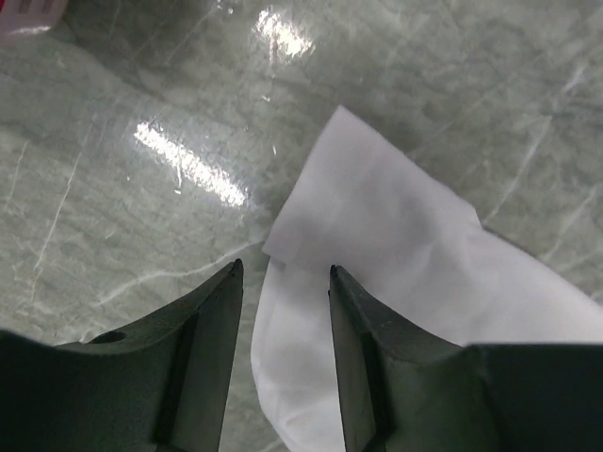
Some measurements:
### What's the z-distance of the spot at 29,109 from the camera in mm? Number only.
155

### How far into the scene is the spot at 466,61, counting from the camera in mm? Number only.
139

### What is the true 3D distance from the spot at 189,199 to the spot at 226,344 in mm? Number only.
74

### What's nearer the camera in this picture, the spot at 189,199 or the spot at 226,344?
spot at 226,344

